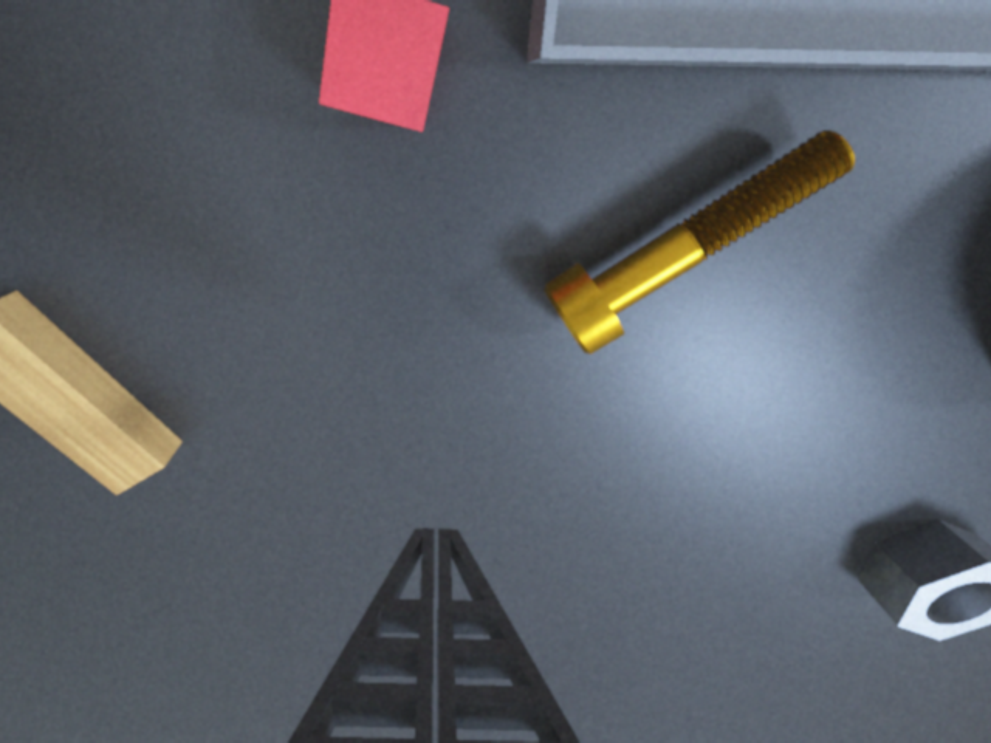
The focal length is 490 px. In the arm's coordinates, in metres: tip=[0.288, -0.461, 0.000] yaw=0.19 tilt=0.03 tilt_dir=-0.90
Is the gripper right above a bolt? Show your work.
Bolt: pixel (694, 239)
Spot straight below the gripper: (434, 385)
Error right in the image ≈ 0.062 m
Error up in the image ≈ 0.052 m
Image right, in the arm's axes = (cos(yaw), sin(yaw)) = (cos(0.19), sin(0.19)) = (0.982, 0.189)
Image up, in the arm's axes = (-sin(yaw), cos(yaw)) = (-0.189, 0.982)
Move = error right · image right + error up · image up = 0.062 · (0.982, 0.189) + 0.052 · (-0.189, 0.982) = (0.051, 0.063) m
New position = tip + move = (0.288, -0.461) + (0.051, 0.063) = (0.339, -0.398) m
Distance to move = √(0.051² + 0.063²) = 0.081 m
Lined up (within 0.02 m)? 0.081 ≥ 0.02, so no
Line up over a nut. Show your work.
Nut: pixel (937, 568)
Spot straight below the gripper: (434, 385)
Error right in the image ≈ 0.182 m
Error up in the image ≈ -0.064 m
Image right, in the arm's axes = (cos(yaw), sin(yaw)) = (cos(0.19), sin(0.19)) = (0.982, 0.189)
Image up, in the arm's axes = (-sin(yaw), cos(yaw)) = (-0.189, 0.982)
Move = error right · image right + error up · image up = 0.182 · (0.982, 0.189) + (-0.064) · (-0.189, 0.982) = (0.191, -0.028) m
New position = tip + move = (0.288, -0.461) + (0.191, -0.028) = (0.479, -0.489) m
Distance to move = √(0.191² + (-0.028)²) = 0.193 m
Lined up before the move (within 0.02 m)? 0.193 ≥ 0.02, so no
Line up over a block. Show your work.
Block: pixel (59, 392)
Spot straight below the gripper: (434, 385)
Error right in the image ≈ -0.109 m
Error up in the image ≈ 0.005 m
Image right, in the arm's axes = (cos(yaw), sin(yaw)) = (cos(0.19), sin(0.19)) = (0.982, 0.189)
Image up, in the arm's axes = (-sin(yaw), cos(yaw)) = (-0.189, 0.982)
Move = error right · image right + error up · image up = -0.109 · (0.982, 0.189) + 0.005 · (-0.189, 0.982) = (-0.108, -0.016) m
New position = tip + move = (0.288, -0.461) + (-0.108, -0.016) = (0.180, -0.477) m
Distance to move = √((-0.108)² + (-0.016)²) = 0.109 m
Lined up before the move (within 0.02 m)? 0.109 ≥ 0.02, so no
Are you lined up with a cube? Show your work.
Cube: pixel (383, 58)
Spot straight below the gripper: (434, 385)
Error right in the image ≈ -0.012 m
Error up in the image ≈ 0.088 m
Image right, in the arm's axes = (cos(yaw), sin(yaw)) = (cos(0.19), sin(0.19)) = (0.982, 0.189)
Image up, in the arm's axes = (-sin(yaw), cos(yaw)) = (-0.189, 0.982)
Move = error right · image right + error up · image up = -0.012 · (0.982, 0.189) + 0.088 · (-0.189, 0.982) = (-0.028, 0.084) m
New position = tip + move = (0.288, -0.461) + (-0.028, 0.084) = (0.260, -0.377) m
Distance to move = √((-0.028)² + 0.084²) = 0.089 m
Lined up (within 0.02 m)? 0.089 ≥ 0.02, so no
